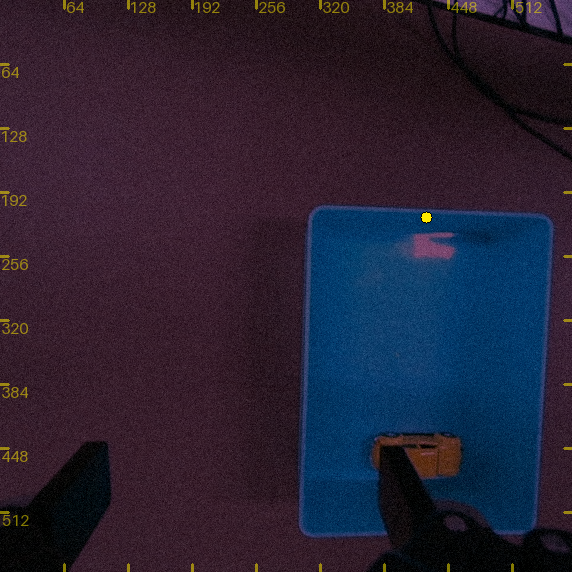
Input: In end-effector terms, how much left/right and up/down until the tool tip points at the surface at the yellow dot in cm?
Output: Jog 16.0 centimeters to the right and 9.5 centimeters up.
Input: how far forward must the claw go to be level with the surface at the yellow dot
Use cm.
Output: Estimated 30.3 centimeters.
